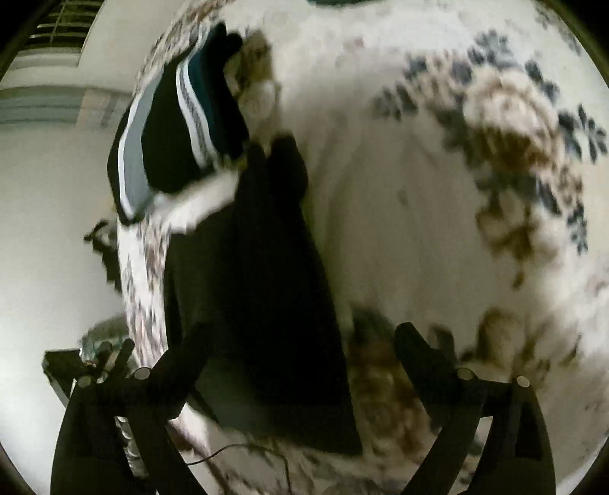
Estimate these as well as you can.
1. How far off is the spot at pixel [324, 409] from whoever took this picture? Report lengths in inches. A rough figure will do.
About 9 inches
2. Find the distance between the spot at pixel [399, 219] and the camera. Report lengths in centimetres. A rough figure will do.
About 19 centimetres
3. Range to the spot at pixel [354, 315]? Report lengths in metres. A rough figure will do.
About 0.21 metres
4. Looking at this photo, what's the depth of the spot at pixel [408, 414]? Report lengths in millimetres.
About 177 millimetres
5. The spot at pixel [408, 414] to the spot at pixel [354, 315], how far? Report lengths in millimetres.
About 121 millimetres
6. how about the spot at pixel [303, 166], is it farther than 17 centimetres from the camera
Yes
